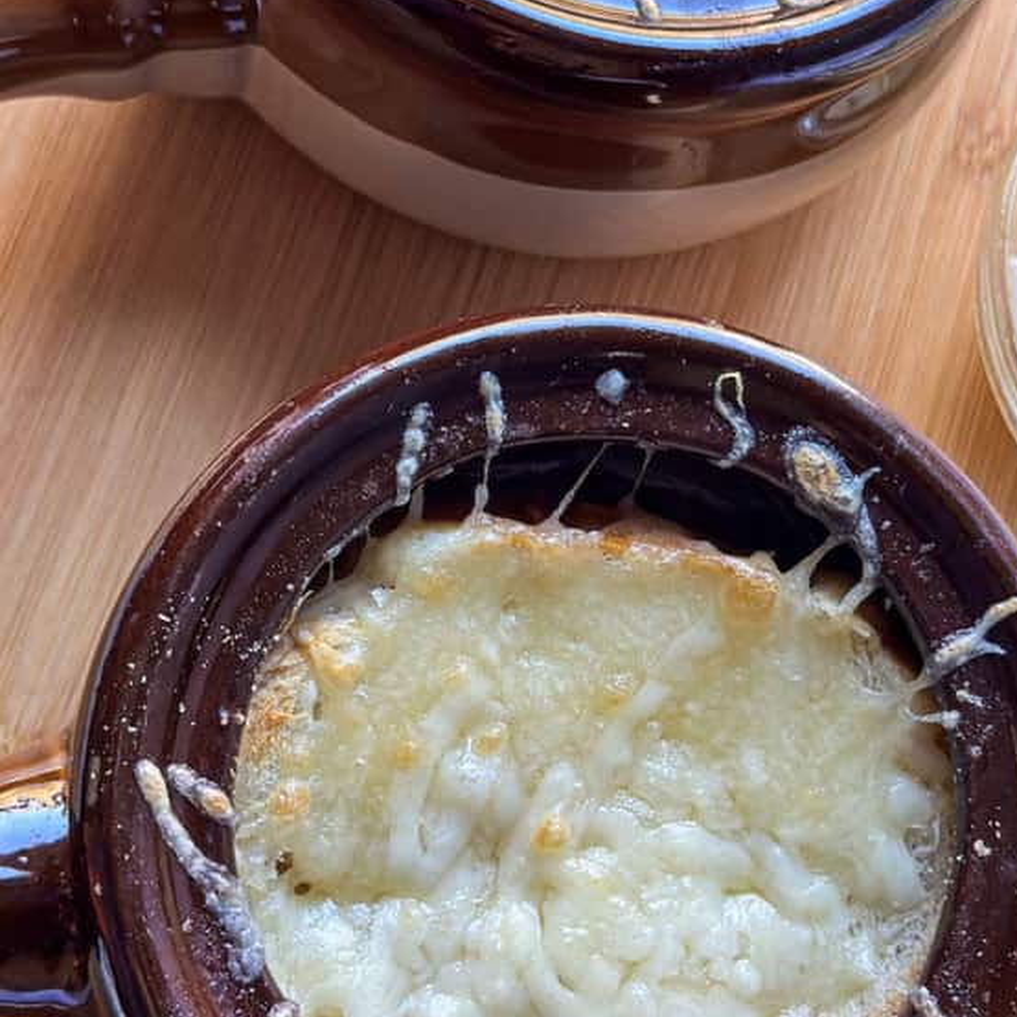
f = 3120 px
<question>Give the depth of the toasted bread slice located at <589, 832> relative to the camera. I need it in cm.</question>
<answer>36.1</answer>
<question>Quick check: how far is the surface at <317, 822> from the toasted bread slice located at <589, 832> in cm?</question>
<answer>3.2</answer>
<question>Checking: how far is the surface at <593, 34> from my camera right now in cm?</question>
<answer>35.2</answer>
